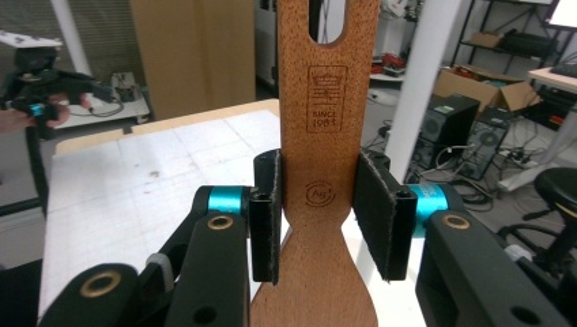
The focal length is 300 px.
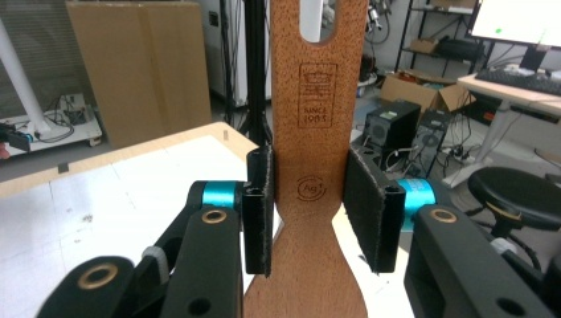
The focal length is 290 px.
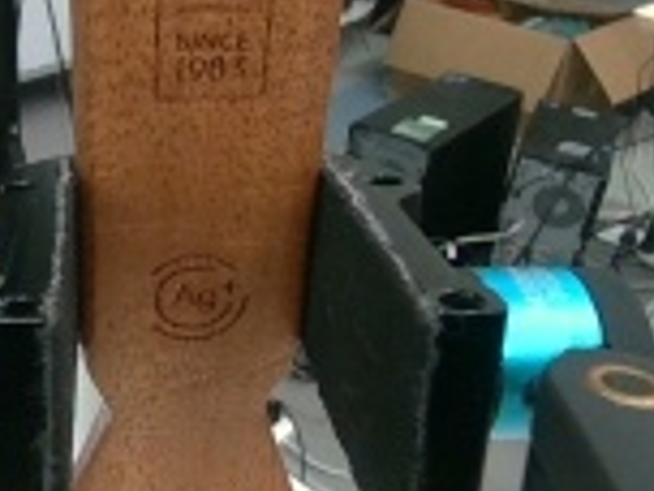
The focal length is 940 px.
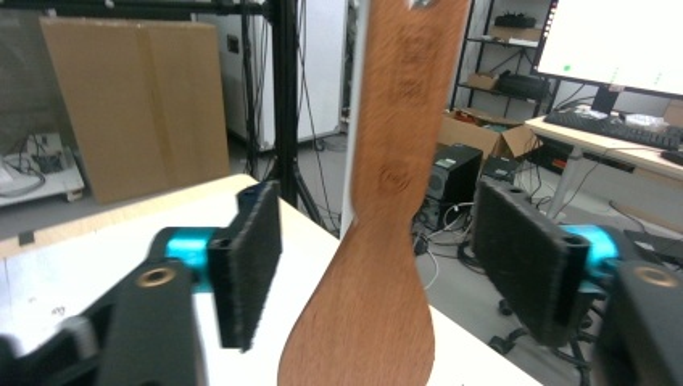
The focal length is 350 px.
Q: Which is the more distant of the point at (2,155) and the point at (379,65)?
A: the point at (2,155)
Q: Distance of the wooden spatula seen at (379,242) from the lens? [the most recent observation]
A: roughly 0.3 ft
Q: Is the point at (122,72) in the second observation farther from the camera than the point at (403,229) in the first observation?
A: yes
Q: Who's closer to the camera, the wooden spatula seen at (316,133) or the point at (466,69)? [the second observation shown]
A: the wooden spatula seen at (316,133)
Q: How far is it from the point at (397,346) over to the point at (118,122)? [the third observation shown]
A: roughly 0.1 ft
